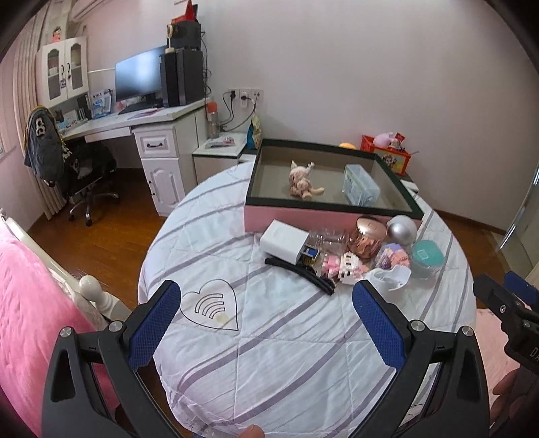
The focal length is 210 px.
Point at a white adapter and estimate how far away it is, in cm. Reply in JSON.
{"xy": [283, 241], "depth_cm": 24.1}
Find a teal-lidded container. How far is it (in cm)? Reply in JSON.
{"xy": [427, 259], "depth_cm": 21.8}
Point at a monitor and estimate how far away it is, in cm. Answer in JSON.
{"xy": [137, 73], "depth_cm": 100.6}
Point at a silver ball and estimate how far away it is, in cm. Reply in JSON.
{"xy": [401, 227], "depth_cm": 23.2}
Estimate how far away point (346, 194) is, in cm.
37.1
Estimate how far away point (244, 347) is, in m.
0.17
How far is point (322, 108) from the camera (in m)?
1.21
